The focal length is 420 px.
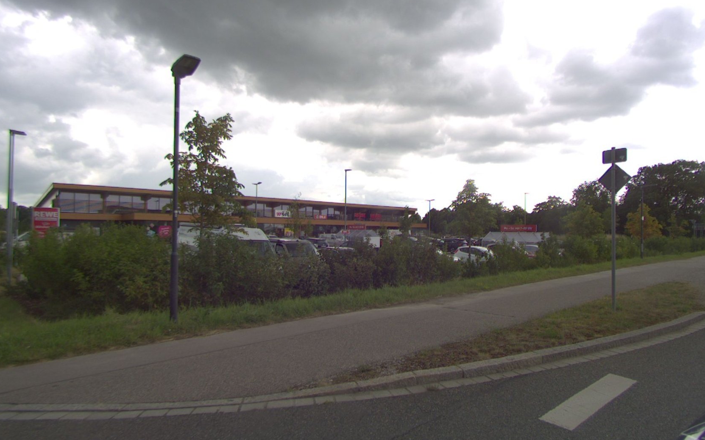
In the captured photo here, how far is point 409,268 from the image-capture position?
14852 mm

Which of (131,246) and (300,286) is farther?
(300,286)

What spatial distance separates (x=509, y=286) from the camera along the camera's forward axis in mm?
12135

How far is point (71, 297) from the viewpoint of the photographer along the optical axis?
11088mm

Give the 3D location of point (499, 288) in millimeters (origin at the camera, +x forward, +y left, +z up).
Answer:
(11613, -4090, -1834)

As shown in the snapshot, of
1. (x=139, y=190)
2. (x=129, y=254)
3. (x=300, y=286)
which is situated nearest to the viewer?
(x=129, y=254)

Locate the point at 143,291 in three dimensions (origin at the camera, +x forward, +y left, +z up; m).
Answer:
(9.25, 4.58, -1.50)

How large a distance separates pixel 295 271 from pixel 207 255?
2.83m

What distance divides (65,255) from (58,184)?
5788 centimetres

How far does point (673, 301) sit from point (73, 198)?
7101 centimetres

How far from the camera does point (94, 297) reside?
379 inches

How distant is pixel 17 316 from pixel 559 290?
12913 mm

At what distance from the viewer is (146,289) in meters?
9.29

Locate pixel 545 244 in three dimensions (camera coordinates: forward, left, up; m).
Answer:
(25.65, -11.84, -1.47)

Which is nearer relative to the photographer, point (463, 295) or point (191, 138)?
point (463, 295)

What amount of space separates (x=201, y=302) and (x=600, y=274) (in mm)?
13698

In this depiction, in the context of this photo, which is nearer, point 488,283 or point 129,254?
point 129,254

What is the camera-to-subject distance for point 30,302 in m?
12.0

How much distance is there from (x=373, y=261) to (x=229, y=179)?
5246mm

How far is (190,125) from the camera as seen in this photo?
39.2 ft

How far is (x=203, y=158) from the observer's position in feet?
38.6

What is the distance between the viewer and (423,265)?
15749 millimetres

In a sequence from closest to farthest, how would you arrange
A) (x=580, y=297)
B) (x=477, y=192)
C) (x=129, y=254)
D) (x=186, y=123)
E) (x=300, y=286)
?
(x=580, y=297) < (x=129, y=254) < (x=186, y=123) < (x=300, y=286) < (x=477, y=192)
